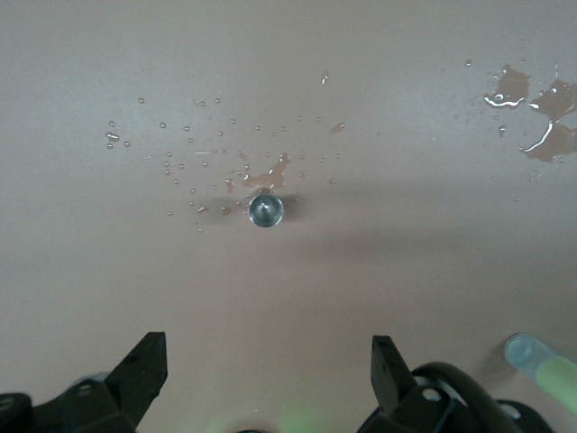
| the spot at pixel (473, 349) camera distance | 0.696 m |
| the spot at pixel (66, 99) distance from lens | 0.532 m |
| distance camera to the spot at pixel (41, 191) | 0.556 m |
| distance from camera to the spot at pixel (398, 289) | 0.652 m |
